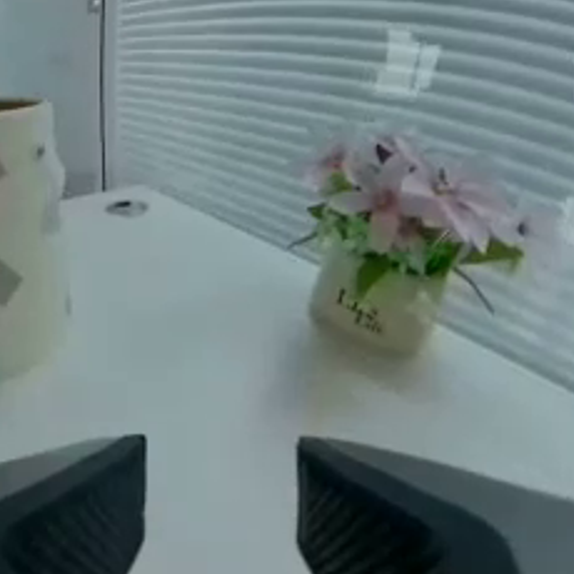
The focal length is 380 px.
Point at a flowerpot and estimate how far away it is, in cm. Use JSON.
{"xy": [393, 318], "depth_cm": 30.2}
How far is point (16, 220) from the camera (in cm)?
22.3
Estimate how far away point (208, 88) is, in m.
0.53
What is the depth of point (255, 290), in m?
0.40
